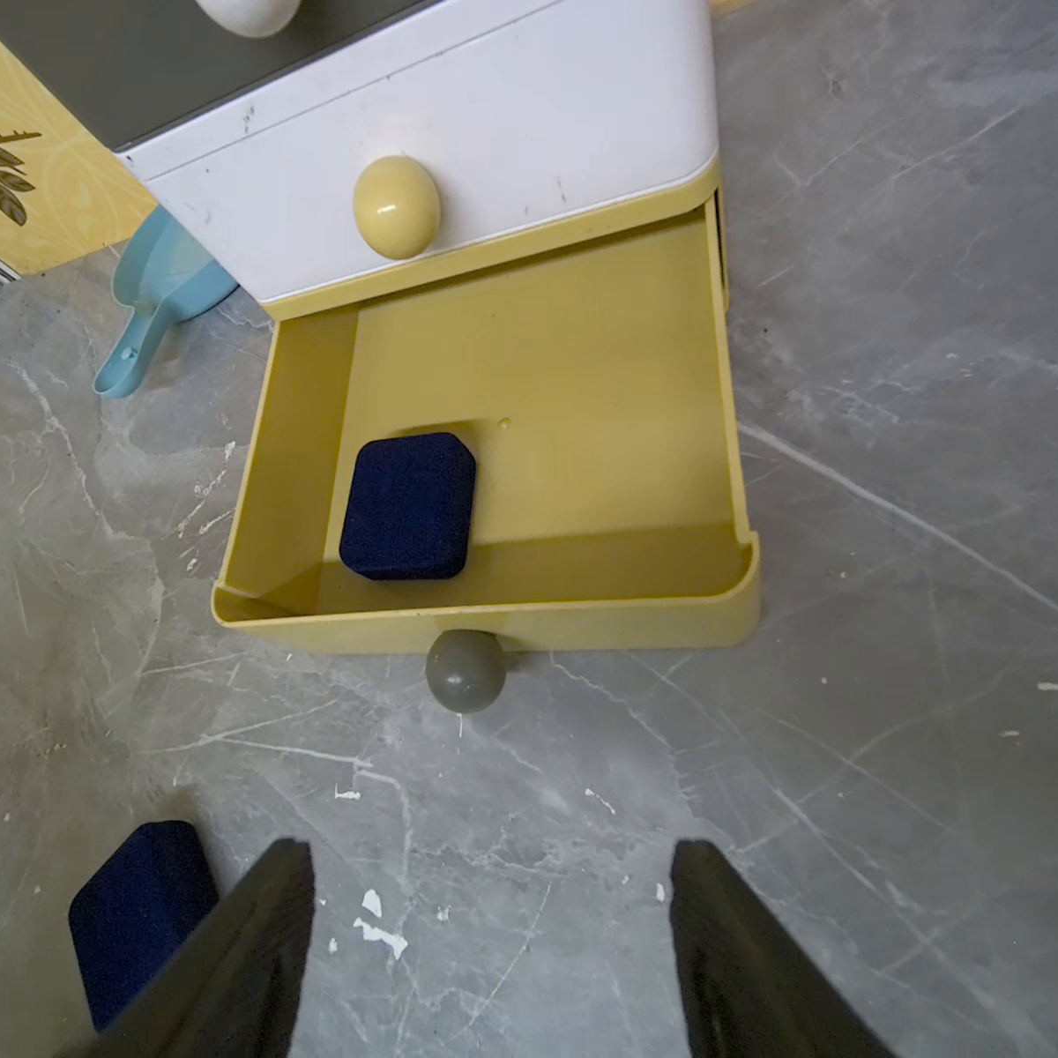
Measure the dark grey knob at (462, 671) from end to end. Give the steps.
Actual span ≈ 2.7 cm
Edges: (426, 671), (505, 671)
Apparent span = 505 − 426 = 79 px
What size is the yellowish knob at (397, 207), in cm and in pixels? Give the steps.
Actual span ≈ 2.7 cm
Edges: (353, 207), (439, 207)
Apparent span = 439 − 353 = 86 px
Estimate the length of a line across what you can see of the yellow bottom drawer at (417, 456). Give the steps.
Actual span ≈ 20.5 cm
Edges: (245, 477), (734, 419)
Apparent span = √((734 − 245)² + (477 − 419)²) = 492 px
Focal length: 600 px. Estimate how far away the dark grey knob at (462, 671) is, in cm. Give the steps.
Depth = focal length × actual span ÷ apparent span = 600 × 2.7 ÷ 79 = 20.5 cm
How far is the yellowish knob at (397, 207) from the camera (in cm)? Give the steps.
Depth = focal length × actual span ÷ apparent span = 600 × 2.7 ÷ 86 = 18.8 cm
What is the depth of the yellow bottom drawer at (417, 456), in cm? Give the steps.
Depth = focal length × actual span ÷ apparent span = 600 × 20.5 ÷ 492 = 25.0 cm
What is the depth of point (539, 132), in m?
0.181
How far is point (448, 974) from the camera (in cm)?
20.3
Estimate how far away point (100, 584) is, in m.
0.354
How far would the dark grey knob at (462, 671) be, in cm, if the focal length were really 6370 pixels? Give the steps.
Depth = focal length × actual span ÷ apparent span = 6370 × 2.7 ÷ 79 = 217.7 cm
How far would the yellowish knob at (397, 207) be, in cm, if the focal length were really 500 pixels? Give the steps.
Depth = focal length × actual span ÷ apparent span = 500 × 2.7 ÷ 86 = 15.7 cm
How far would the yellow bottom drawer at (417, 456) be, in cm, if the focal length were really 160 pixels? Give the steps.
Depth = focal length × actual span ÷ apparent span = 160 × 20.5 ÷ 492 = 6.7 cm
